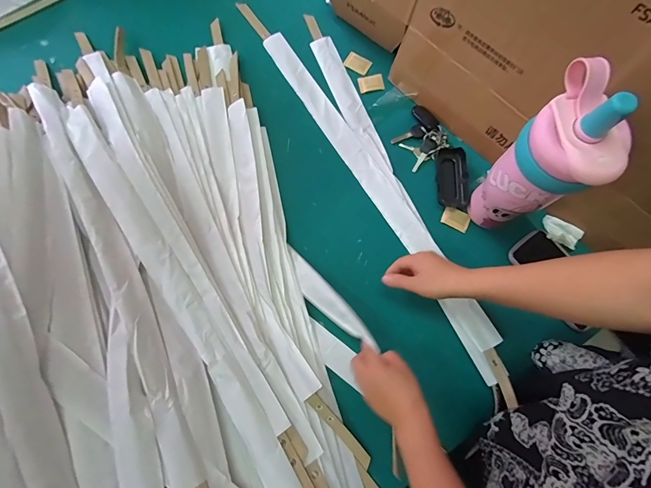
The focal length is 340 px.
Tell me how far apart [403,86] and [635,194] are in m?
0.422

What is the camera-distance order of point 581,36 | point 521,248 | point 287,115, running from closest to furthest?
point 581,36 → point 521,248 → point 287,115

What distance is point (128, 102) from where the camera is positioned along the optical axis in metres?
0.633

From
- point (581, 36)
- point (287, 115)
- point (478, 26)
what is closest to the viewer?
point (581, 36)

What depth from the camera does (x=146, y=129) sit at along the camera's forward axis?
2.005ft

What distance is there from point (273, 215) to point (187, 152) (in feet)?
0.644

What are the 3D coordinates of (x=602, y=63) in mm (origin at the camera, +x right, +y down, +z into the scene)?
(290, -189, 360)

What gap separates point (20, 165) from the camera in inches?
18.92

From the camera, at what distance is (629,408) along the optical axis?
0.790ft

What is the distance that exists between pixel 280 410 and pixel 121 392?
21.3cm

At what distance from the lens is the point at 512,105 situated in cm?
55.6

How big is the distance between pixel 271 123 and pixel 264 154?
0.076 meters

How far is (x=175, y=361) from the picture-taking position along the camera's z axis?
0.477 meters

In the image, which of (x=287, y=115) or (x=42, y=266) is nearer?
(x=42, y=266)

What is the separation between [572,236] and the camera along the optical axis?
23.57 inches

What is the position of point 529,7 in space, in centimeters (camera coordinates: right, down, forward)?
(27.0, -31.3, 45.6)

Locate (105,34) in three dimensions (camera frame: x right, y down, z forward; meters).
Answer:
(-0.468, -0.446, 0.742)

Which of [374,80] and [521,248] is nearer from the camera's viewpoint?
[521,248]

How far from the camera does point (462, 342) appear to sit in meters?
0.566

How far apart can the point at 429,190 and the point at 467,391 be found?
346 mm

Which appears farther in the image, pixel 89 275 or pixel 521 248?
pixel 521 248

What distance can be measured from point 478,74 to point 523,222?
26.6 centimetres

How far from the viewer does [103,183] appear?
1.763 feet
